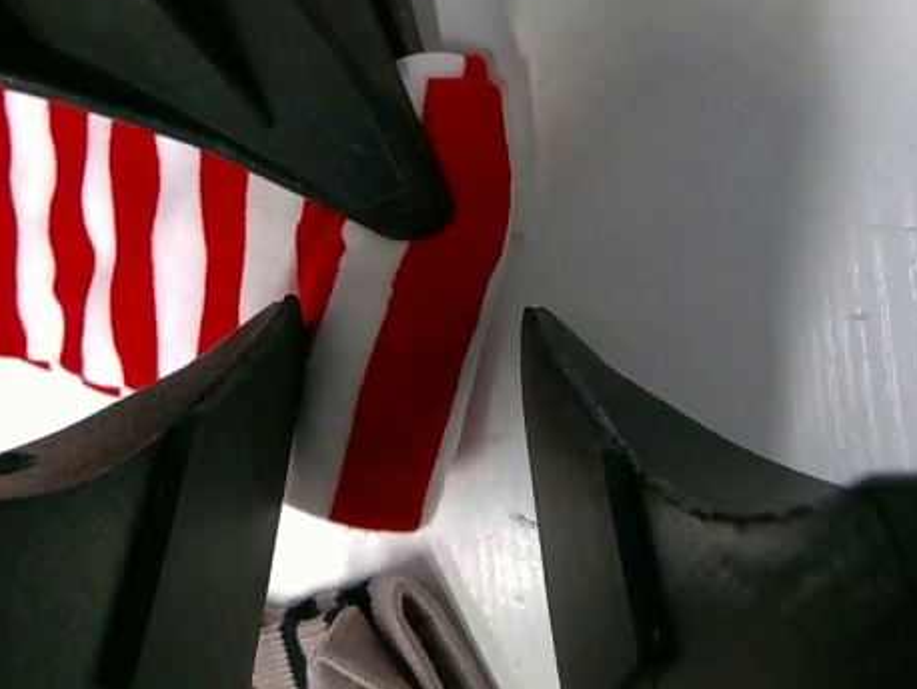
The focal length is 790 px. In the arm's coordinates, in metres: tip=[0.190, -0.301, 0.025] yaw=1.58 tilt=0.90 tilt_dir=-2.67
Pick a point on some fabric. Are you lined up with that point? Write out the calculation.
Fabric: pixel (51, 235)
Spot straight below the gripper: (410, 322)
Error right in the picture ≈ -0.127 m
Error up in the picture ≈ 0.008 m
Picture right, in the arm's axes = (cos(yaw), sin(yaw)) = (cos(1.58), sin(1.58)) = (-0.009, 1.000)
Picture up, in the arm's axes = (-sin(yaw), cos(yaw)) = (-1.000, -0.009)
Move = error right × picture right + error up × picture up = -0.127 × (-0.009, 1.000) + 0.008 × (-1.000, -0.009) = (-0.007, -0.127) m
Target = tip + move = (0.190, -0.301) + (-0.007, -0.127) = (0.183, -0.428) m
Distance to move = √((-0.007)² + (-0.127)²) = 0.127 m
Lined up (within 0.02 m)? 0.127 ≥ 0.02, so no
